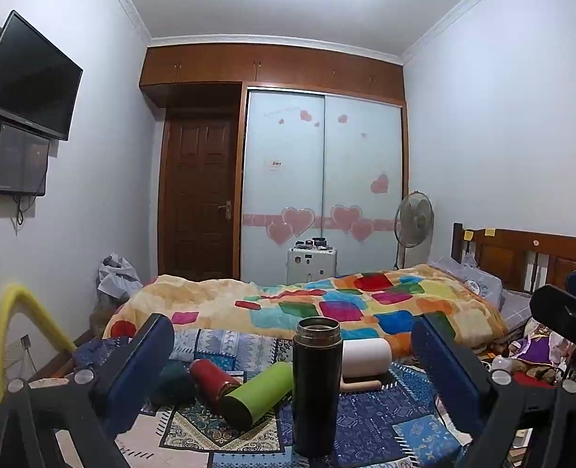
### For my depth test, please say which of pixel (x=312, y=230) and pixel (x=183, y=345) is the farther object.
pixel (x=312, y=230)

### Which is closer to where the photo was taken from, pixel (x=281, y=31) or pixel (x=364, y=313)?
pixel (x=364, y=313)

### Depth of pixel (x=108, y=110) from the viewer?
1.70m

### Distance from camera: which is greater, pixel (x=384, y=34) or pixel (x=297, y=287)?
pixel (x=384, y=34)

